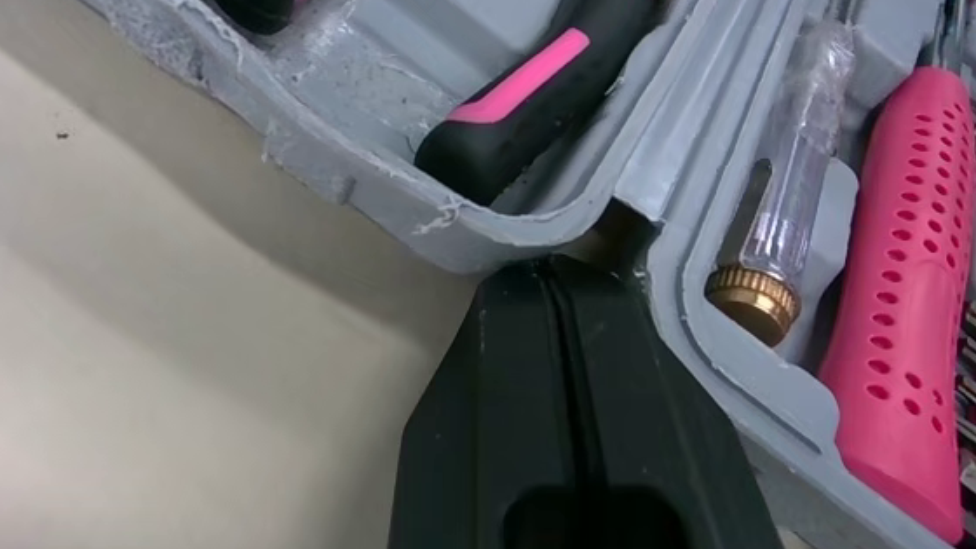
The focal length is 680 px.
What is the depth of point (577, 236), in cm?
8.6
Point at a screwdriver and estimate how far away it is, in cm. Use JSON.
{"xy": [887, 370], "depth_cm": 10.0}
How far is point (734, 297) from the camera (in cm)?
9.5
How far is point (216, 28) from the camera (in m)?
0.076
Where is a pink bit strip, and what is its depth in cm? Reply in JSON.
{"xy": [509, 94], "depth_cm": 9.1}
